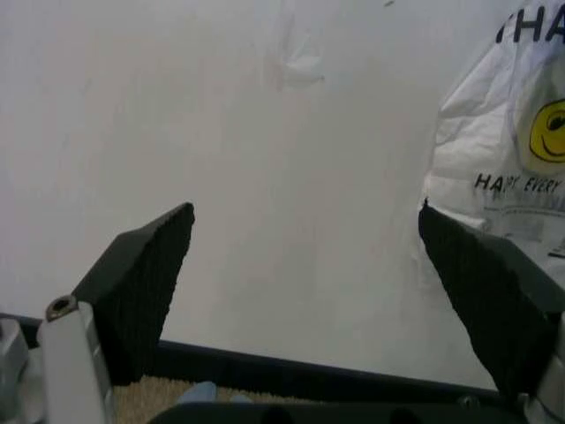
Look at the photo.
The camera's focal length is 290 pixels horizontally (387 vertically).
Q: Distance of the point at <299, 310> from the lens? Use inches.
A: 17.0 in, roughly.
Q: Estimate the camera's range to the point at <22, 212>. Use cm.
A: About 39.6 cm from the camera.
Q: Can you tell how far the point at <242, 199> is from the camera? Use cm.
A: I'd estimate 39.4 cm.
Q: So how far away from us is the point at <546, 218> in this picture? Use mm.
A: It's roughly 402 mm from the lens.
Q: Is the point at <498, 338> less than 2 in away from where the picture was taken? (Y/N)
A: N
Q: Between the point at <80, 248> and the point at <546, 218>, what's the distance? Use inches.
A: Straight line: 26.2 in.
